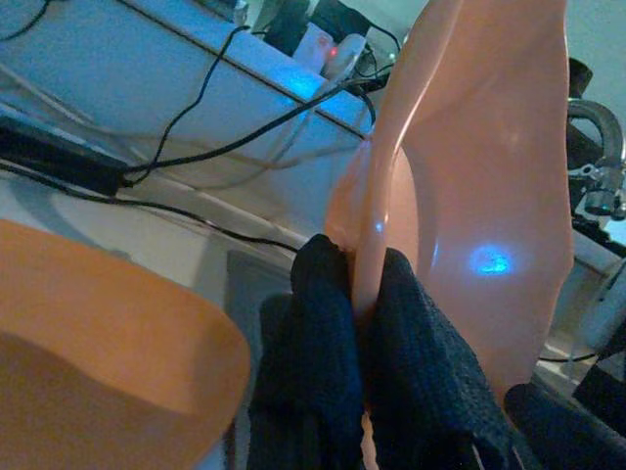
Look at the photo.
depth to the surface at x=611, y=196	35 centimetres.
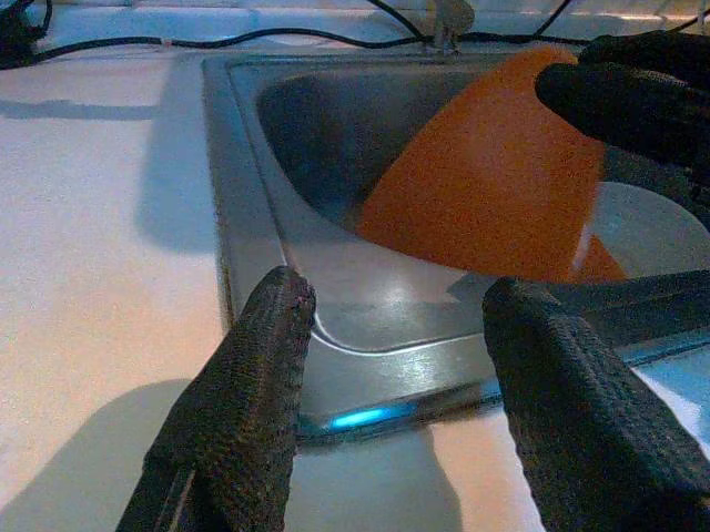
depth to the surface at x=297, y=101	40 centimetres.
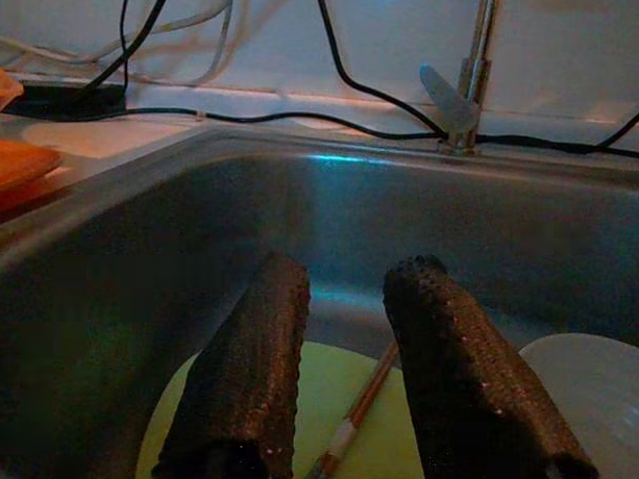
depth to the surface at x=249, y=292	8 centimetres.
